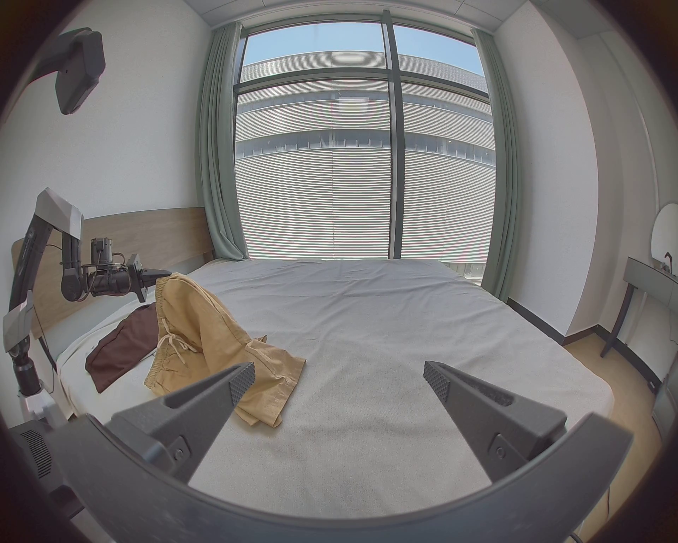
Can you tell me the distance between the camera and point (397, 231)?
1421 millimetres

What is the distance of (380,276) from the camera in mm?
1050

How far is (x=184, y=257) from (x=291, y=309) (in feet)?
3.58

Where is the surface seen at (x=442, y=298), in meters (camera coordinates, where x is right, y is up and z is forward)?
(0.479, -0.126, 0.767)

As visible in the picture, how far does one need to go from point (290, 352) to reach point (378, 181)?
56.92 inches

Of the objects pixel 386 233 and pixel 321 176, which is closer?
pixel 321 176

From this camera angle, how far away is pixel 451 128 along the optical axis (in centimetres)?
116.1

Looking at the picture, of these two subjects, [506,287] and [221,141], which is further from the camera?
[506,287]

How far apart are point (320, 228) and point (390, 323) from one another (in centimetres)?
112.0

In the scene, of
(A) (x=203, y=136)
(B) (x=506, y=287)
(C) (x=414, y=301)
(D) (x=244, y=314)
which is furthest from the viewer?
(B) (x=506, y=287)

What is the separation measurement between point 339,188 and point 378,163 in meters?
0.40

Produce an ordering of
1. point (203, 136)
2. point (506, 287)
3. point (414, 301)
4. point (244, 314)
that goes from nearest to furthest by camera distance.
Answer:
point (244, 314)
point (414, 301)
point (203, 136)
point (506, 287)

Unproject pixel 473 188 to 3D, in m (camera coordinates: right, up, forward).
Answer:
(1.177, 0.717, 1.282)

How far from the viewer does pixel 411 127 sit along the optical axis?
118.8 centimetres

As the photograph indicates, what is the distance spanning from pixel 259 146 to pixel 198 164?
0.56 meters

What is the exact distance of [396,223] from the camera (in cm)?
140.8

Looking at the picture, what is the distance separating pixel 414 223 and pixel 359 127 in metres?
0.93

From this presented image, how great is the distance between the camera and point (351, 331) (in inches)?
22.54

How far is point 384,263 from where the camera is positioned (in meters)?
1.34

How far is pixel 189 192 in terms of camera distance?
1201 millimetres

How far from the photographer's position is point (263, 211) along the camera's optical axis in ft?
4.78

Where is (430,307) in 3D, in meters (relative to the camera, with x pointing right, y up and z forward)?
(0.381, -0.148, 0.700)

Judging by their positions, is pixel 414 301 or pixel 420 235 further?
pixel 420 235
